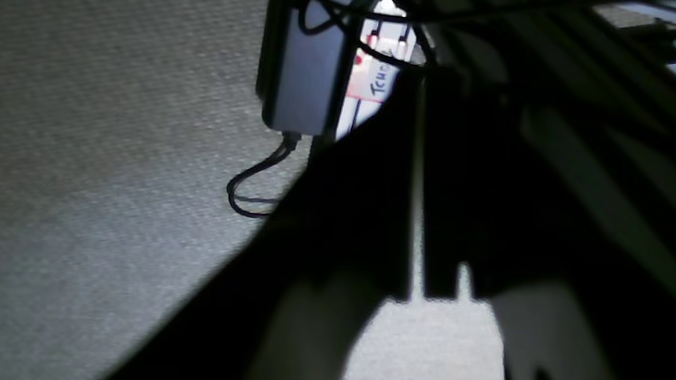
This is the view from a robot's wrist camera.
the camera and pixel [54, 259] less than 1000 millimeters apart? Yes
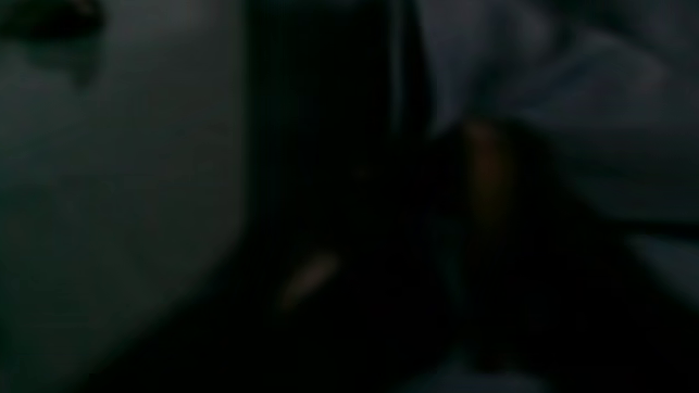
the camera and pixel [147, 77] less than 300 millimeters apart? Yes
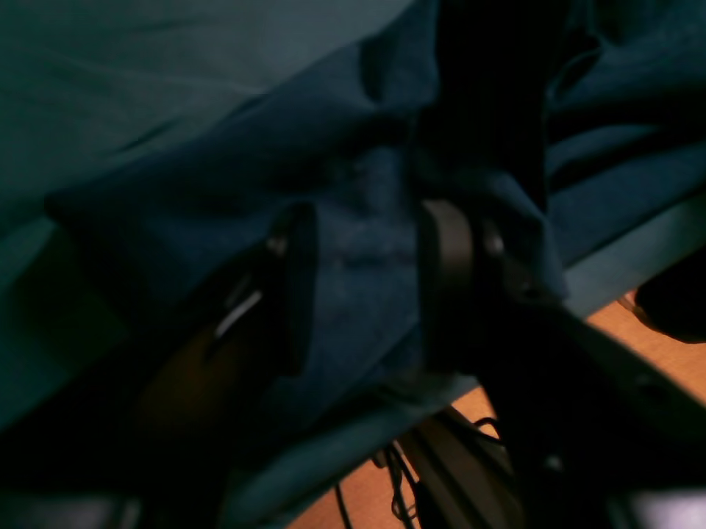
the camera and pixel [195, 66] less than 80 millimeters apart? No
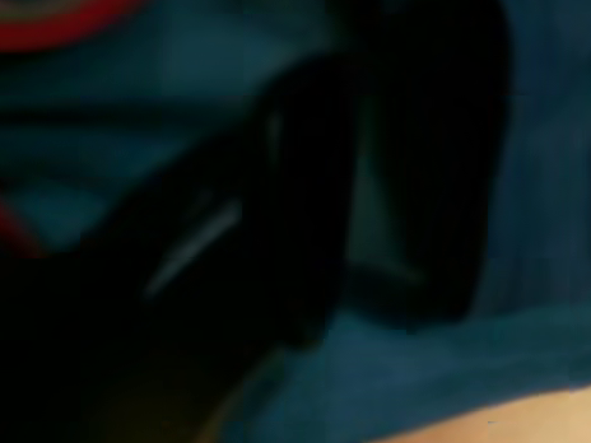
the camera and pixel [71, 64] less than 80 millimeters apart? No
